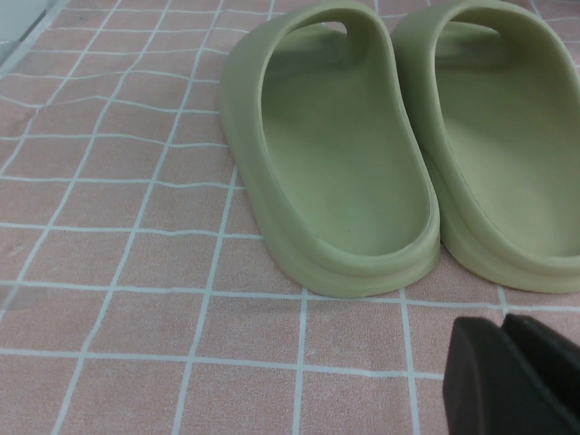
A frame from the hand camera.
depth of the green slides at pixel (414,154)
It's roughly 28.8 cm from the lens.
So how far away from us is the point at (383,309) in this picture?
Close to 26.3 cm.
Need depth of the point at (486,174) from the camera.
About 30.1 cm.
